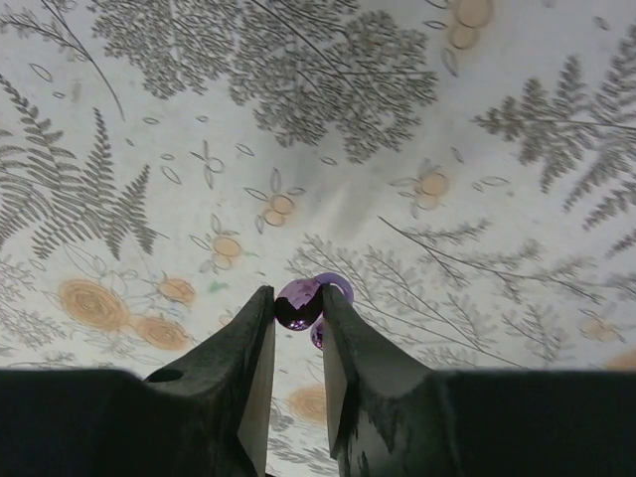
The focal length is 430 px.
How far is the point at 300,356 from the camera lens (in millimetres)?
237

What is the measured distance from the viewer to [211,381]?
6.9cm

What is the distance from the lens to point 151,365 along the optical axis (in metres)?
0.261

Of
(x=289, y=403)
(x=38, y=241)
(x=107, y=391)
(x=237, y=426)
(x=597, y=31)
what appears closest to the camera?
(x=107, y=391)

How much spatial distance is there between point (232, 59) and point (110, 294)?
0.147 m

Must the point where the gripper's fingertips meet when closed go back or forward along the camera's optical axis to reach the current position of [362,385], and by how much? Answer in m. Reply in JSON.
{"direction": "back", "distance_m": 0.082}

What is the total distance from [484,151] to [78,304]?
0.222 metres

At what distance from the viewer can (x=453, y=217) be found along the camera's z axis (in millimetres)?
173

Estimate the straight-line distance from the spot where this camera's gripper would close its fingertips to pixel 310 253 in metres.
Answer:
0.046

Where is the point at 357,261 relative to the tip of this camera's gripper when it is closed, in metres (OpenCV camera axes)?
(0.024, -0.010, 0.044)

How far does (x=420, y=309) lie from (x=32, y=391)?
189 millimetres

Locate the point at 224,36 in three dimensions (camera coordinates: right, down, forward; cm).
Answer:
(-3.2, -6.8, 14.3)

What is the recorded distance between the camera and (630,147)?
0.489ft

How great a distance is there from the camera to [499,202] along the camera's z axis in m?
0.168

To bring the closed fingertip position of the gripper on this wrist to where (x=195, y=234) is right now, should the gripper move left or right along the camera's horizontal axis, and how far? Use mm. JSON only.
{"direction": "left", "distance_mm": 50}

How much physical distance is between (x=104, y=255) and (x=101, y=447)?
0.203m

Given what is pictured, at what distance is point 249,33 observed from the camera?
14.2 cm

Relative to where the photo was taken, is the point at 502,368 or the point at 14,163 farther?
the point at 502,368

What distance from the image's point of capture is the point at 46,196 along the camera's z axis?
0.633 feet

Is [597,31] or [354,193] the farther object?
[354,193]

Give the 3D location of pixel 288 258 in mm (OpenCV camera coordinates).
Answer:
(-14, 9, 197)

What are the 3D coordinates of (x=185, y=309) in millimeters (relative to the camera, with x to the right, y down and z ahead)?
(-71, 38, 227)

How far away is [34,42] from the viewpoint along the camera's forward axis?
0.151 m

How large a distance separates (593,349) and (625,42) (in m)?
0.140

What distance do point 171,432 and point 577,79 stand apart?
15.3cm

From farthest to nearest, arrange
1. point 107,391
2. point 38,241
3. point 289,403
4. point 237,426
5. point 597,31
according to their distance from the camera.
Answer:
point 289,403 → point 38,241 → point 597,31 → point 237,426 → point 107,391

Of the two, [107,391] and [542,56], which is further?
[542,56]
